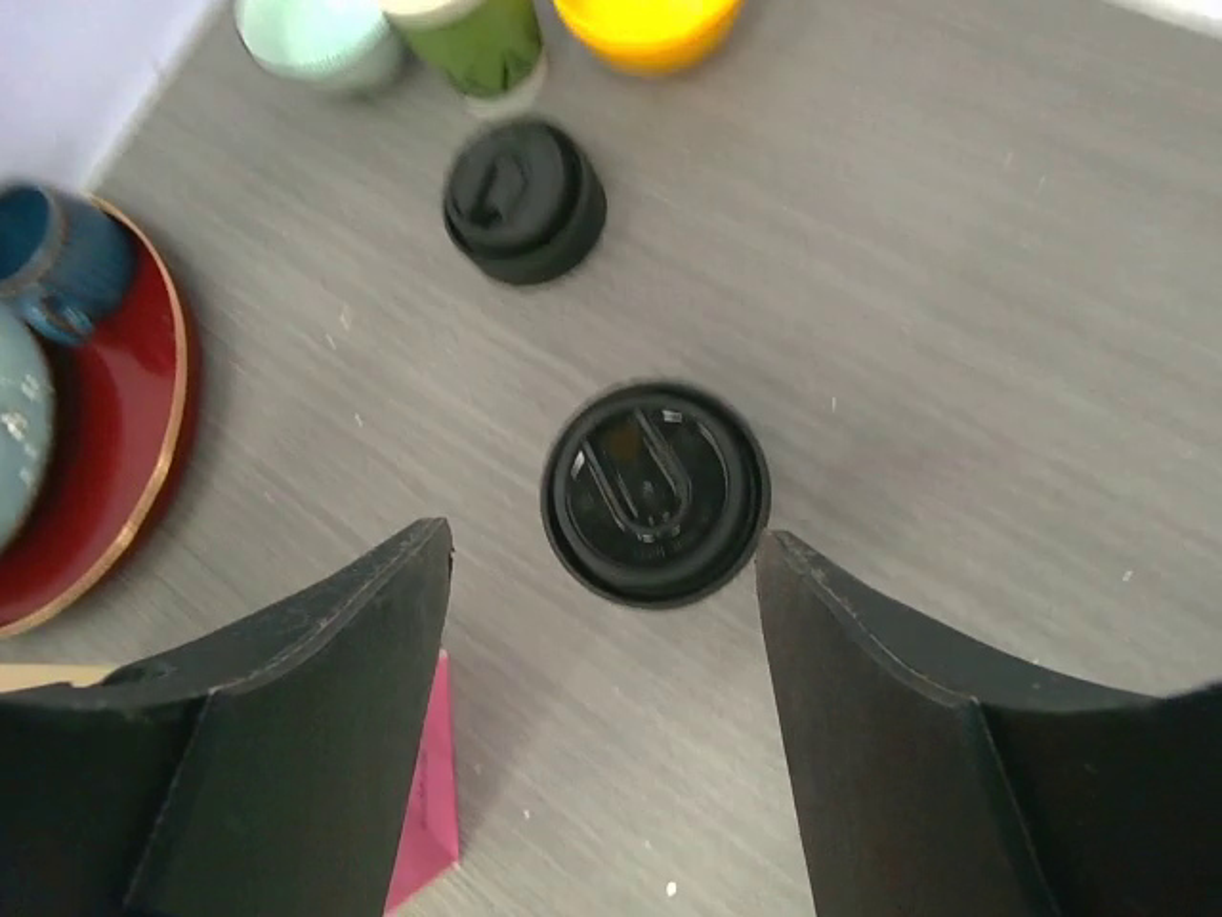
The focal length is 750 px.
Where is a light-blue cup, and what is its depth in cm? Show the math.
Pixel: (65, 256)
Edge pixels: (67, 195), (67, 344)
Size in pixels = 344 - 195 = 149 px
Actual size ≈ 9.2 cm
Distance from the camera = focal length * actual size / size in pixels = 750 * 9.2 / 149 = 46.3 cm
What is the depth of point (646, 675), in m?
0.381
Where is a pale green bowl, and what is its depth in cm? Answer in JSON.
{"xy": [337, 46], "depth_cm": 45.2}
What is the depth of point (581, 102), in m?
0.450
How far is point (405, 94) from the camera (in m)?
0.481
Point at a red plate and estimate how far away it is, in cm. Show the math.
Pixel: (125, 386)
Edge pixels: (72, 602), (153, 248)
Size in pixels = sqrt((153 - 72)^2 + (602 - 248)^2) = 363 px
Actual size ≈ 23.0 cm
Distance from the camera = focal length * actual size / size in pixels = 750 * 23.0 / 363 = 47.5 cm
